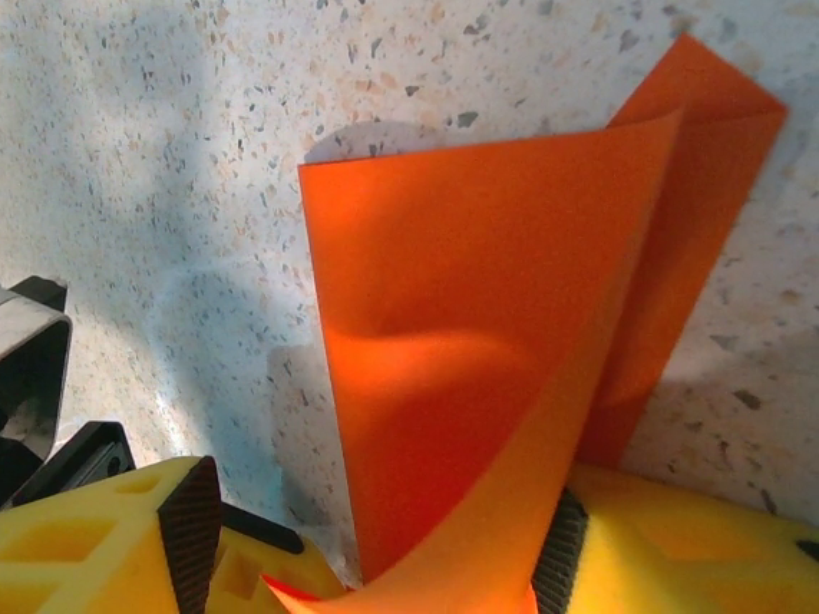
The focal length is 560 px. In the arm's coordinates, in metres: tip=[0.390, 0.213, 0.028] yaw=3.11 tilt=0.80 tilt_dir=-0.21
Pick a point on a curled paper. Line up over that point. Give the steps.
Curled paper: at (475, 329)
Where the gripper would land: (435, 439)
Offset right in the image: about 0.007 m
Offset up in the image: about 0.024 m
Image right, in the arm's axes = (cos(yaw), sin(yaw)) = (cos(3.11), sin(3.11)) = (-1.000, 0.032)
Image up, in the arm's axes = (-sin(yaw), cos(yaw)) = (-0.032, -1.000)
Move = offset right * image right + offset up * image up = 0.007 * (-1.000, 0.032) + 0.024 * (-0.032, -1.000) = (-0.008, -0.024) m
New position = tip + move = (0.390, 0.213) + (-0.008, -0.024) = (0.382, 0.189) m
Distance to move = sqrt((-0.008)^2 + (-0.024)^2) = 0.025 m
Lined up already (within 0.02 m)? 0.025 >= 0.02, so no
